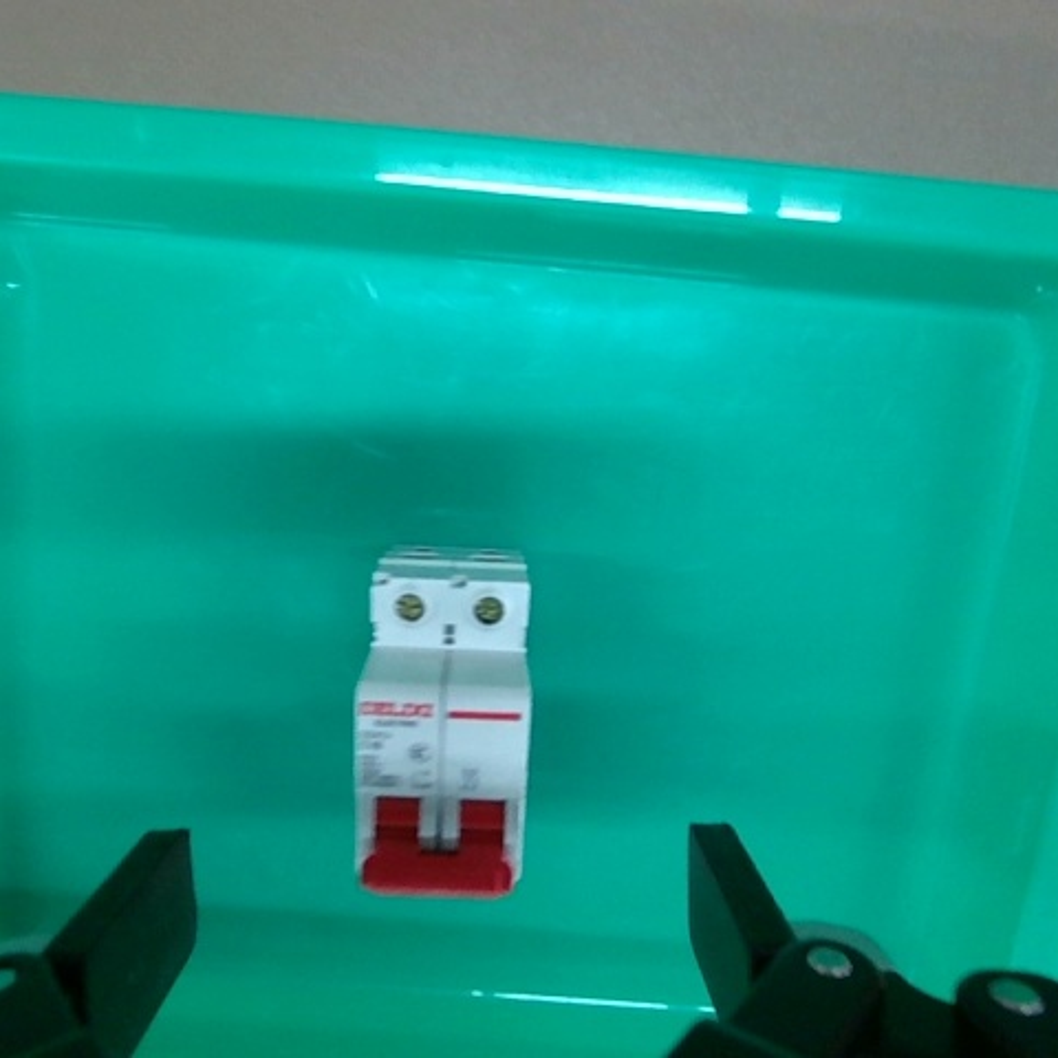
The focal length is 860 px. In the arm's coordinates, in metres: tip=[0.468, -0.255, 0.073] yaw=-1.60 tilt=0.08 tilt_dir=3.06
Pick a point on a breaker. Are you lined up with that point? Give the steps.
Breaker: pixel (444, 717)
Where the gripper would land: (444, 804)
Offset right in the image ≈ 0.000 m
Offset up in the image ≈ 0.018 m
Image right, in the arm's axes = (cos(yaw), sin(yaw)) = (cos(-1.60), sin(-1.60)) = (-0.029, -1.000)
Image up, in the arm's axes = (-sin(yaw), cos(yaw)) = (1.000, -0.029)
Move = offset right · image right + offset up · image up = 0.000 · (-0.029, -1.000) + 0.018 · (1.000, -0.029) = (0.018, -0.001) m
New position = tip + move = (0.468, -0.255) + (0.018, -0.001) = (0.486, -0.256) m
Length of the move = √(0.018² + (-0.001)²) = 0.018 m
Lined up (within 0.02 m)? 0.018 < 0.02, so yes
